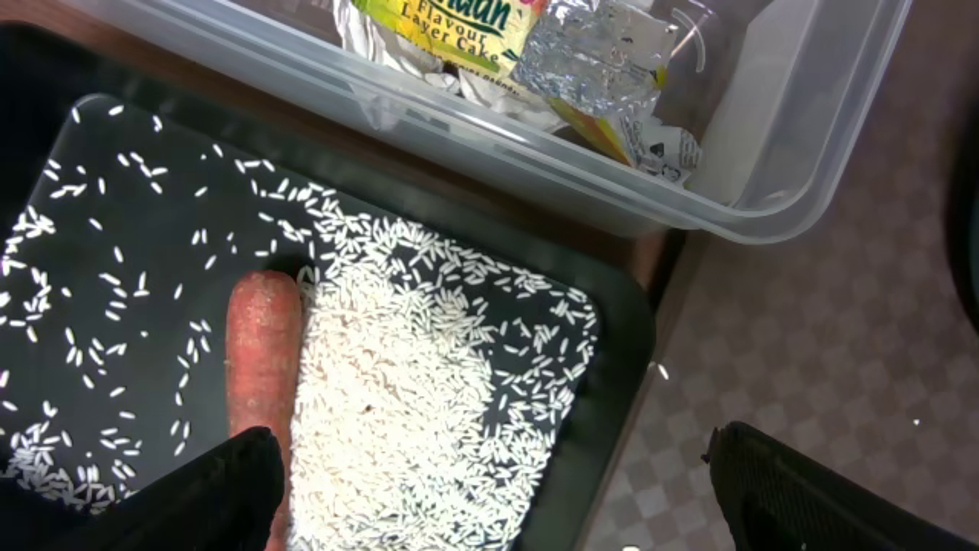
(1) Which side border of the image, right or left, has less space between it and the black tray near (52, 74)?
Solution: Left.
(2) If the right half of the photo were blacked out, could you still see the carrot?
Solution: Yes.
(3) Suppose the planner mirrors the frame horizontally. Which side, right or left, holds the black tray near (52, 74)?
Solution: Right.
